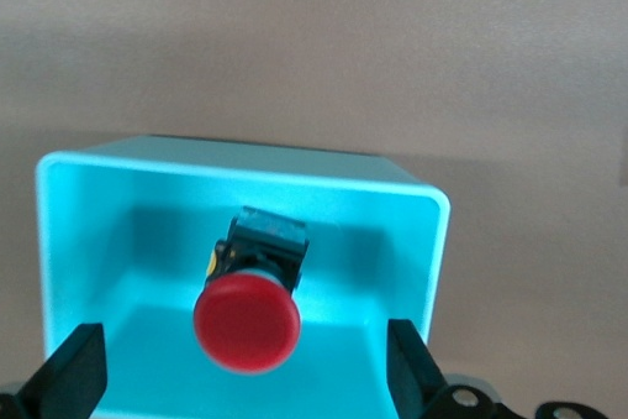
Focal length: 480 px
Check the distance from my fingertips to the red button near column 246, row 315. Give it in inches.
0.2 in

